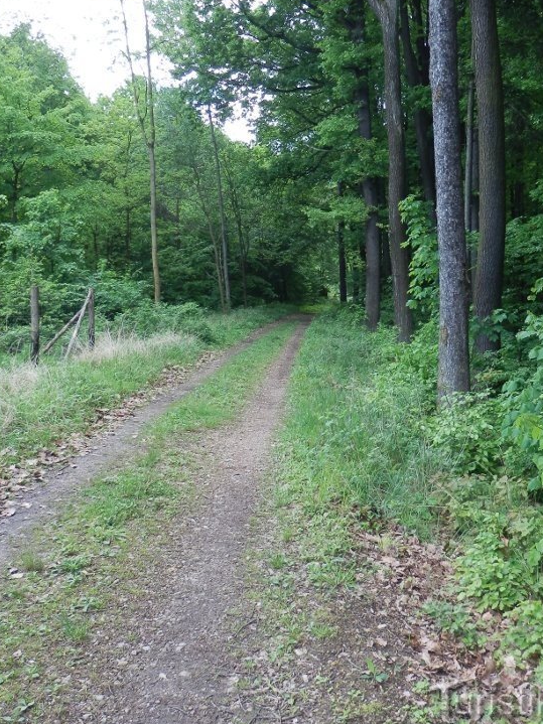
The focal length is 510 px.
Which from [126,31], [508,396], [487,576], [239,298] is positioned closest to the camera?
[487,576]

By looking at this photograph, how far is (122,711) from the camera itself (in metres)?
3.07

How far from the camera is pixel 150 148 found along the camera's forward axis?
18438 mm

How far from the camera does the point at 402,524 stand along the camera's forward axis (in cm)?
482

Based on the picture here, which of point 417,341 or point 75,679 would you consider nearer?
point 75,679

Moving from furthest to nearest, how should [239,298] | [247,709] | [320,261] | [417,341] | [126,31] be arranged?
[320,261], [239,298], [126,31], [417,341], [247,709]

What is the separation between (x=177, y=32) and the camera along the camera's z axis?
57.1 ft

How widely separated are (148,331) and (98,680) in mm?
12676

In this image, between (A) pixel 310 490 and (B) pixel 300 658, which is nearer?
(B) pixel 300 658

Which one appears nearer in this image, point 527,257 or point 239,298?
point 527,257

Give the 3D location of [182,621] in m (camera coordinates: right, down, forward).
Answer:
(-0.61, 1.80, 3.78)

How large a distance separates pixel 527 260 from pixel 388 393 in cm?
656

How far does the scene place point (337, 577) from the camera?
4155mm

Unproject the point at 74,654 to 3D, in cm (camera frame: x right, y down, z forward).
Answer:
(-123, 182, 346)

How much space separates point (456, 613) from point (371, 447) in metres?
2.43

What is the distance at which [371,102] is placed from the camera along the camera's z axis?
1426 centimetres

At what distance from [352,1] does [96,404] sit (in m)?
11.9

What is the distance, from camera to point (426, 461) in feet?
17.6

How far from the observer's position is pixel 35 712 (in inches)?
120

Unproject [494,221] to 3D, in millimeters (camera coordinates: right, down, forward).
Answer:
(3318, -2102, 7178)

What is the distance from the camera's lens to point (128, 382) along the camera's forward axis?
9.88 metres

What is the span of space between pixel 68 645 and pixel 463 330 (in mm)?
5246

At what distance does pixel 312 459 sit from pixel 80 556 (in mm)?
2833
